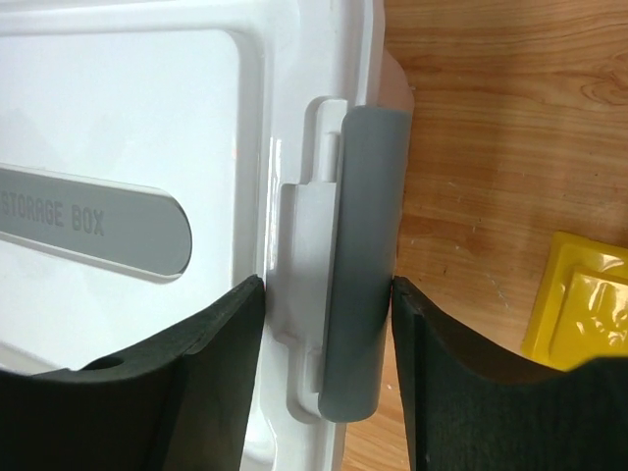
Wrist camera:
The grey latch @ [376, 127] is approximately 20 mm in width.
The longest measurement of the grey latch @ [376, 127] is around 104 mm.
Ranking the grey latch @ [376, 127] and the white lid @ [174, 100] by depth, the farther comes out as the white lid.
